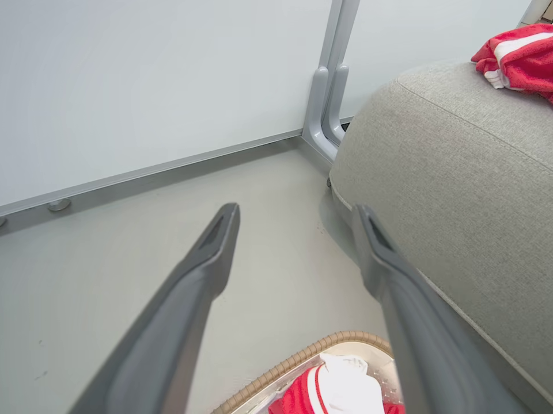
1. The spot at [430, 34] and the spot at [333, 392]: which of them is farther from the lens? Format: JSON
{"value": "spot at [430, 34]"}
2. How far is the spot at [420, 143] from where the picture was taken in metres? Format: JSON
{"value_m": 0.347}
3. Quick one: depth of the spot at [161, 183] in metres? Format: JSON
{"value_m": 0.597}
